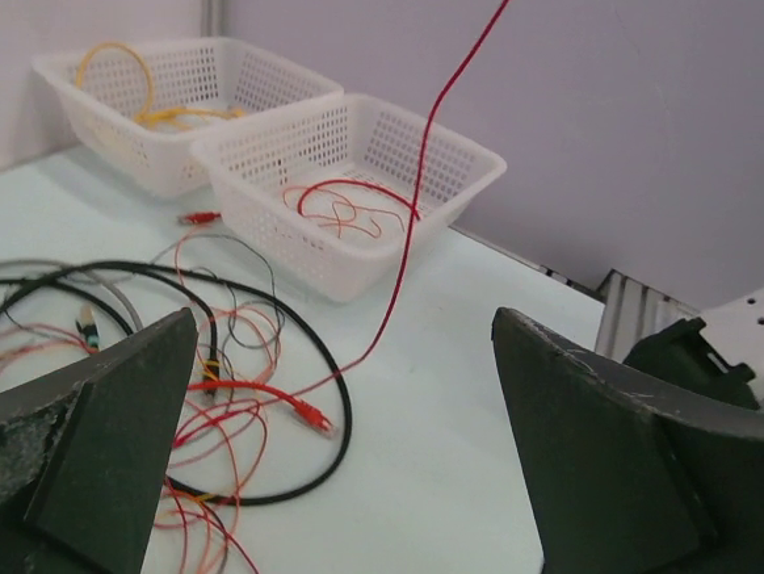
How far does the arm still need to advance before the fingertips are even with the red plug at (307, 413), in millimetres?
98 millimetres.

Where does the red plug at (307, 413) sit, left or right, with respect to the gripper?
Left.

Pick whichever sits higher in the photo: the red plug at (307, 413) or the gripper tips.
The gripper tips.

